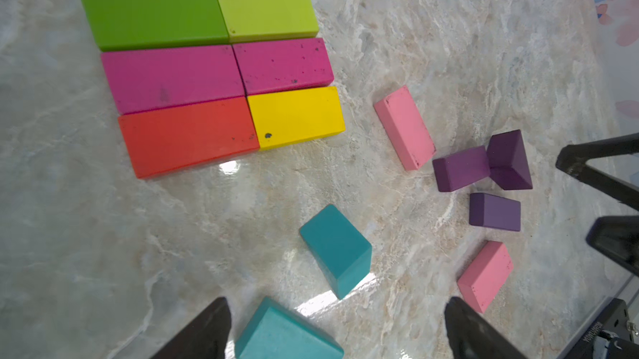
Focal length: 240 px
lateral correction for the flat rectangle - Left
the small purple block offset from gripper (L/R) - Right 14.8 cm
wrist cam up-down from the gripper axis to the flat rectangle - Up 7.2 cm
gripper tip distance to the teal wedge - 5.7 cm
